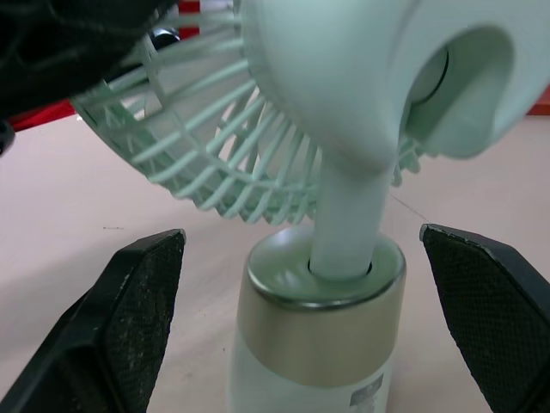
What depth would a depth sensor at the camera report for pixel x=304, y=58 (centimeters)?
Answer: 6.2 cm
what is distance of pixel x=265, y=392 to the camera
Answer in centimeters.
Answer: 11.3 cm
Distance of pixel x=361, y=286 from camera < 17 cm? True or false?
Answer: True
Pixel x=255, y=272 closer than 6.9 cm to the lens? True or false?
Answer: False
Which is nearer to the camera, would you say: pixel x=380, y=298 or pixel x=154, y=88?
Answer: Pixel x=154, y=88
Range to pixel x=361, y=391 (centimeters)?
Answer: 10.9 cm
